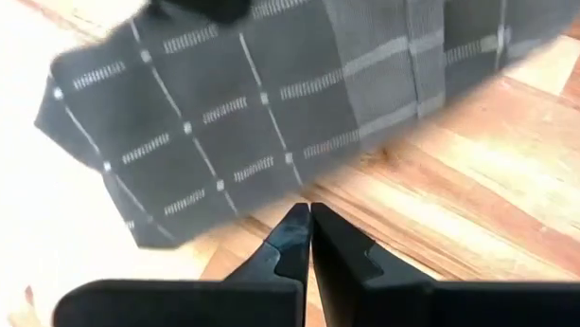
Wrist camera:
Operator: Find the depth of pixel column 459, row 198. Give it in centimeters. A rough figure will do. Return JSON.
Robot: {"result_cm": 18}
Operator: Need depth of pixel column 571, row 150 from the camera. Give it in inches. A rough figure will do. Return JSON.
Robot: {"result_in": 7}
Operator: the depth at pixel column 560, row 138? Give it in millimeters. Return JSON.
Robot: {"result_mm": 182}
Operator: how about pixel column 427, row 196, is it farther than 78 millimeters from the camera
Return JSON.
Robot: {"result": true}
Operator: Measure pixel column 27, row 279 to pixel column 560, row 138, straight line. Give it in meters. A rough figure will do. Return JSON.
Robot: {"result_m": 0.36}
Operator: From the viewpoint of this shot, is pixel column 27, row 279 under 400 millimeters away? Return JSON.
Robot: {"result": true}
